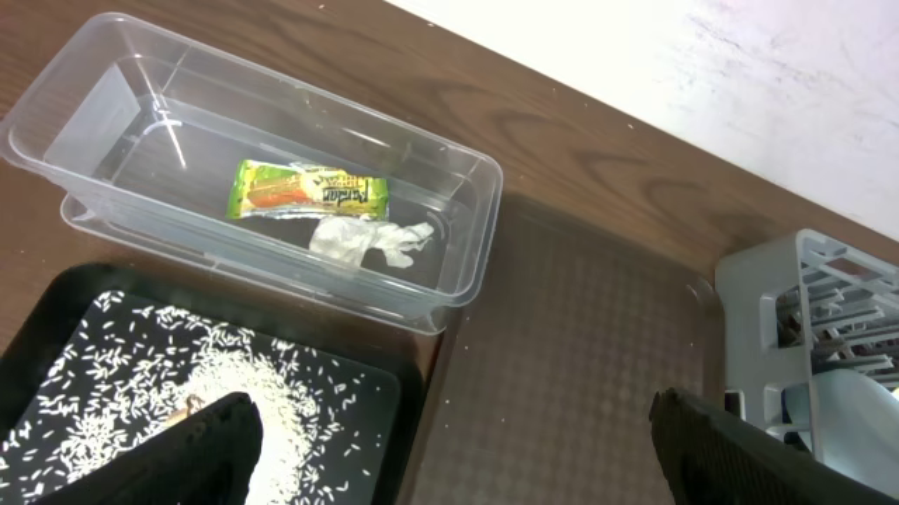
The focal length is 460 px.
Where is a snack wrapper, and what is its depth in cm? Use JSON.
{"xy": [283, 191], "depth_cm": 40.2}
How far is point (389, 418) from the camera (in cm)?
37.6
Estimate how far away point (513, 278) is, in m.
0.46
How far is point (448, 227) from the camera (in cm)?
45.3
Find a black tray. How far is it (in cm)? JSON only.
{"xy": [89, 279], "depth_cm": 34.5}
